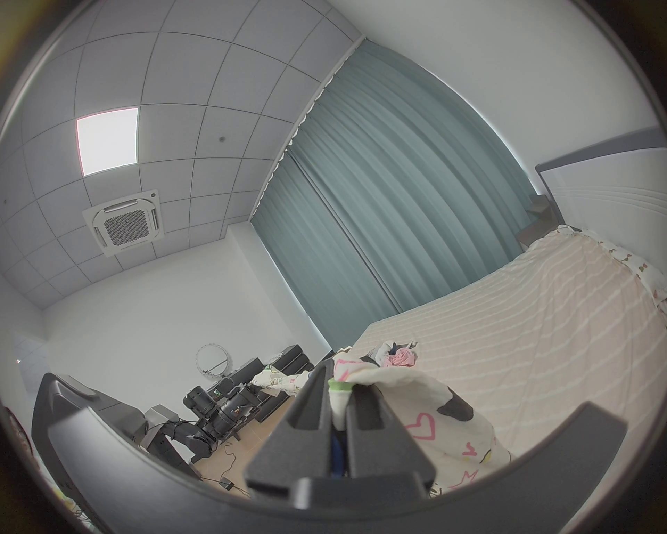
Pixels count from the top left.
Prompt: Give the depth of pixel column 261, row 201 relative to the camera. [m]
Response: 2.87

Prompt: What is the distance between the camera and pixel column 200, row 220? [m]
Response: 2.34

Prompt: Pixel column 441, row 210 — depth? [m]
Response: 1.38

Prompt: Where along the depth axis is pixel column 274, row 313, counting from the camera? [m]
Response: 2.83

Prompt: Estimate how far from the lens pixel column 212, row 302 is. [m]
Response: 2.54

